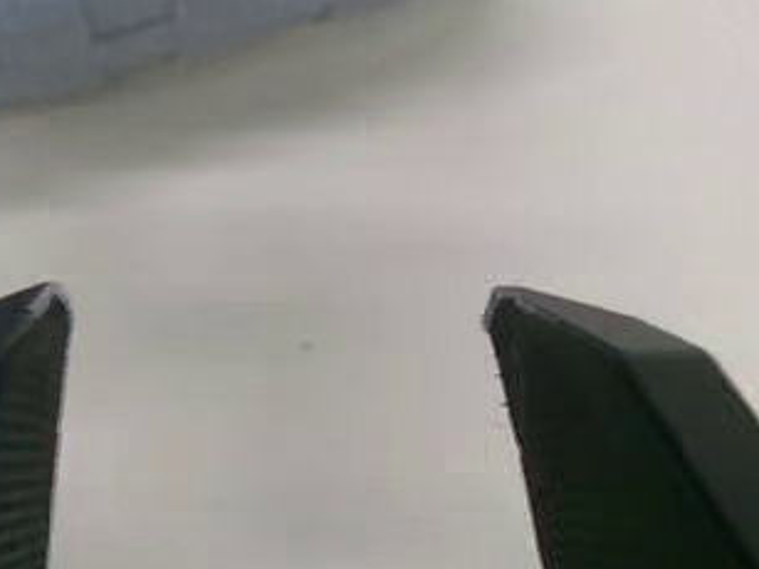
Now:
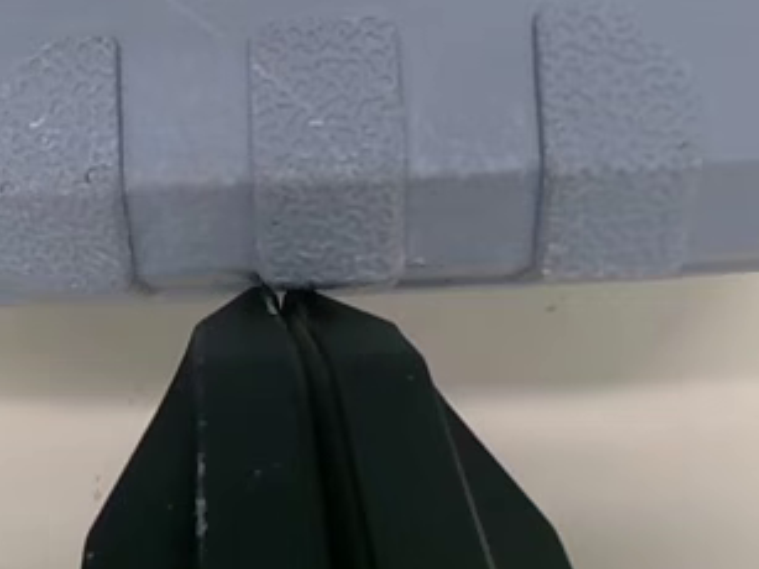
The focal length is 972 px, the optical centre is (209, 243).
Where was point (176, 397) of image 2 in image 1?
on the gripper
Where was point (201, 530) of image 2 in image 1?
on the gripper
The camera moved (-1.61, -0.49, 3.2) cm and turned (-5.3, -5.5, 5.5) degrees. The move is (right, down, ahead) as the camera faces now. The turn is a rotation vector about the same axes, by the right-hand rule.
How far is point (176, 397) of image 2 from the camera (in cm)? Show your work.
Same point in image 1: it moves with the camera, so can't triangulate
Estimated depth ≈ 8.0 cm
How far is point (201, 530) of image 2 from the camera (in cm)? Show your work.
Same point in image 1: it moves with the camera, so can't triangulate
Estimated depth ≈ 6.0 cm
